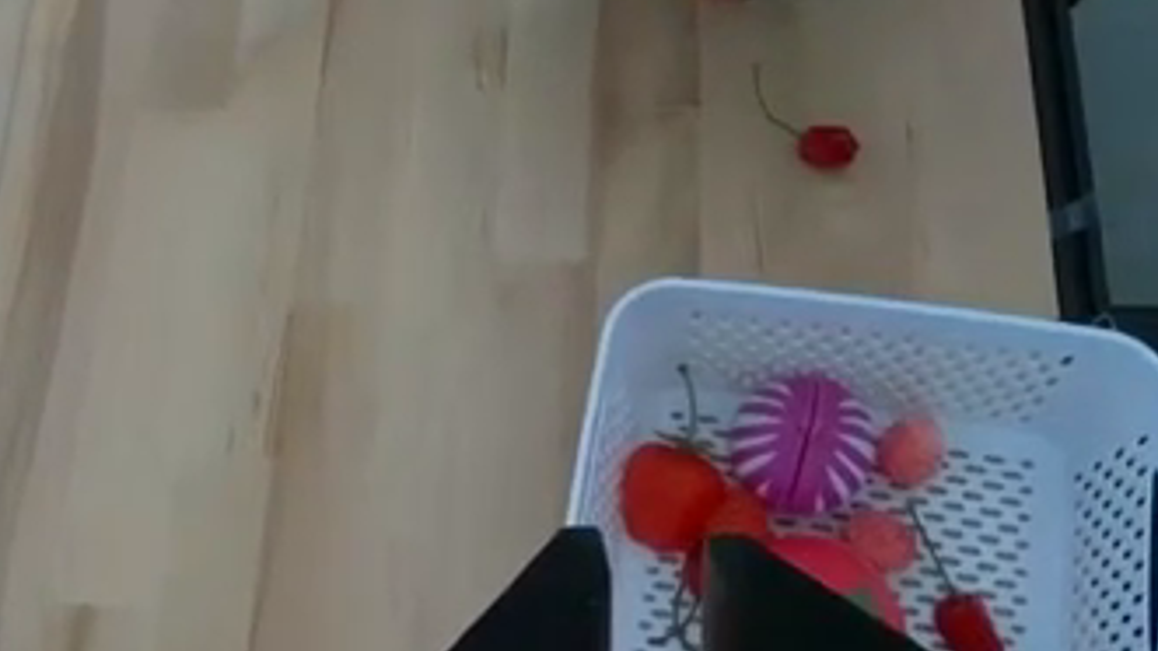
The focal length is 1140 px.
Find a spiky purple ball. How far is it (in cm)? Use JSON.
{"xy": [802, 439], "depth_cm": 42.6}
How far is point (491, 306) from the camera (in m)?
0.51
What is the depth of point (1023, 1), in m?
0.53
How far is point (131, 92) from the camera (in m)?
0.57
